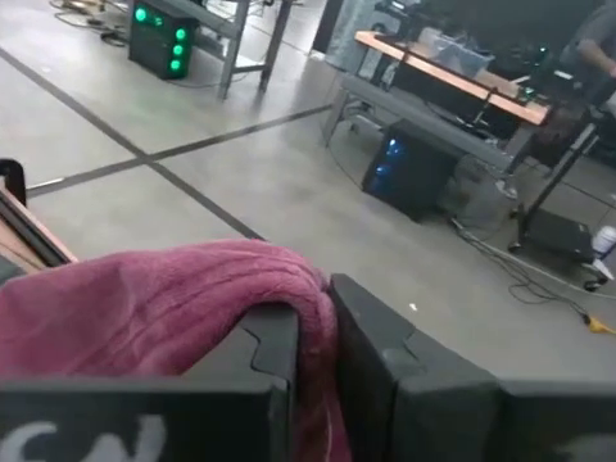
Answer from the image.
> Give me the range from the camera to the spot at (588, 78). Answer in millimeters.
2679 mm.
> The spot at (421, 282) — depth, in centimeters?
229.4 cm.
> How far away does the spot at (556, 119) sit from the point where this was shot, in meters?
2.802 m.
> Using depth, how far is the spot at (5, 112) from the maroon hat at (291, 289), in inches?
106.3 in.
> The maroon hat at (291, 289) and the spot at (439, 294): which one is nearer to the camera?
The maroon hat at (291, 289).
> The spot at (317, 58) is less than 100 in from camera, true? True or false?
False.
